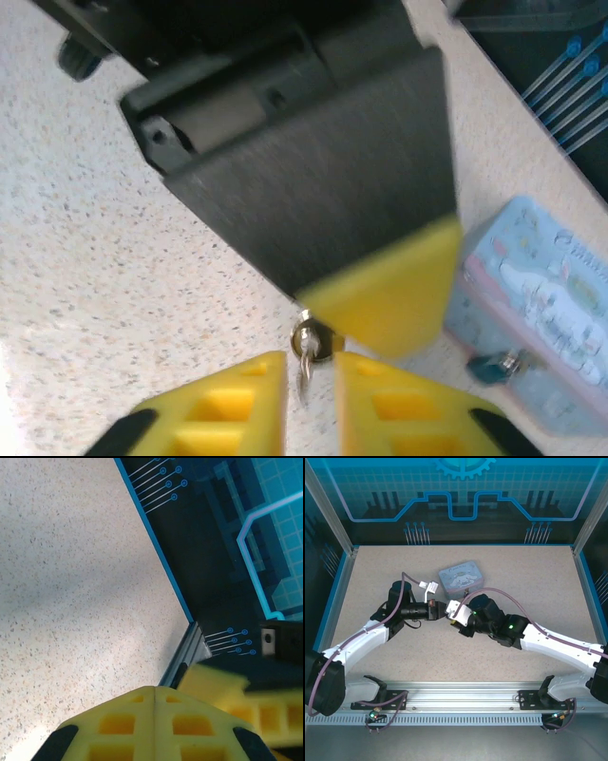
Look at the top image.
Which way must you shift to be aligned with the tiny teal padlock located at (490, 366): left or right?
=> right
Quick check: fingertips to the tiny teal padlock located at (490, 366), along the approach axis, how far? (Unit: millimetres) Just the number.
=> 160
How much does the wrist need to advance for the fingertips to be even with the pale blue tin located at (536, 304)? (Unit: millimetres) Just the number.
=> 167
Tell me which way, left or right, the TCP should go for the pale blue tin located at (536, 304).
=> right
